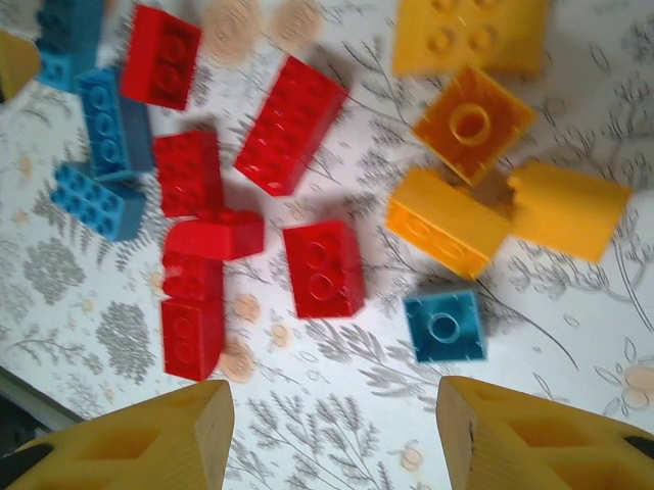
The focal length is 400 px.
- What's the grasp width for the red brick located at (323, 267)? [inches]
- 1.5 in
- depth from camera for the small blue brick located at (444, 325)
[inches]
- 7.0 in
- distance from the red brick located at (323, 267) to the small blue brick located at (444, 325)? [inches]
- 2.4 in
- How far does the red brick located at (323, 267) lie from the point of view of this shot? [inches]
- 7.7 in
